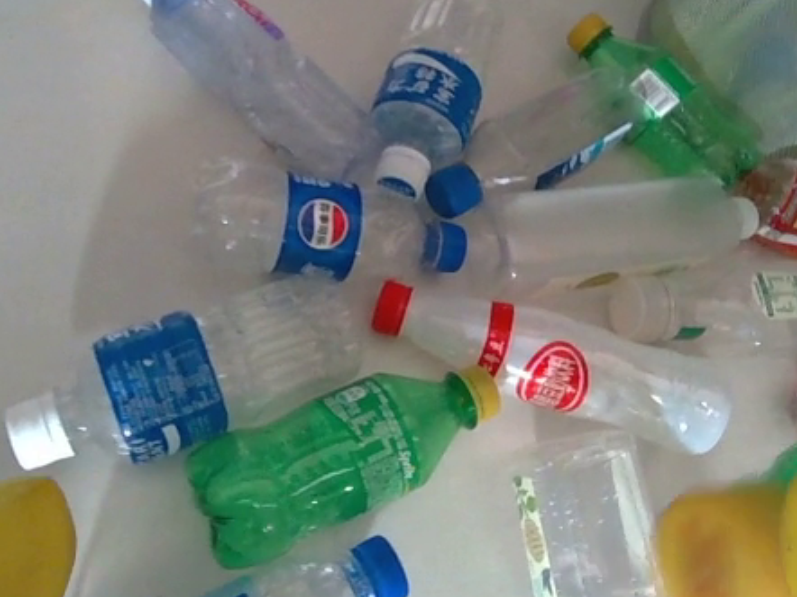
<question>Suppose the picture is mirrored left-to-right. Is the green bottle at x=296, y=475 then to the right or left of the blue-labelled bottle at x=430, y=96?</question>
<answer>right</answer>
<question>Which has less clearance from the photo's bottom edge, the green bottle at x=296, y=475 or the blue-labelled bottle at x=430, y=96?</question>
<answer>the green bottle</answer>
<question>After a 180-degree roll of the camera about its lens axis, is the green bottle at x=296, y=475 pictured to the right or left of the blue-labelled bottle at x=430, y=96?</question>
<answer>right</answer>
